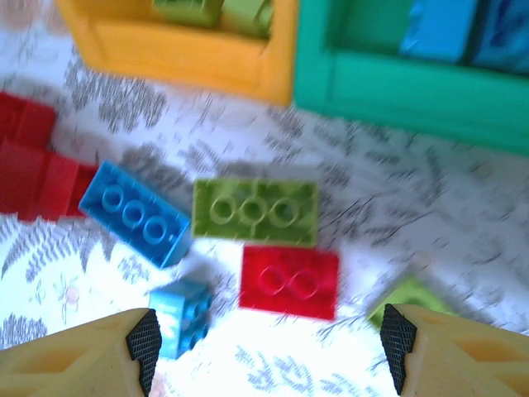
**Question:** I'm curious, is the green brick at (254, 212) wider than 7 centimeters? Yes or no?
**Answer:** no

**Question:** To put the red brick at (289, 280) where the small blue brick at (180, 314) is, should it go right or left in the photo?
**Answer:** left

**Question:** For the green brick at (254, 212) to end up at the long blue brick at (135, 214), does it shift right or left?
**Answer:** left

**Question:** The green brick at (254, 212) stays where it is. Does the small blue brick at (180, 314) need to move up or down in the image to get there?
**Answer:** up

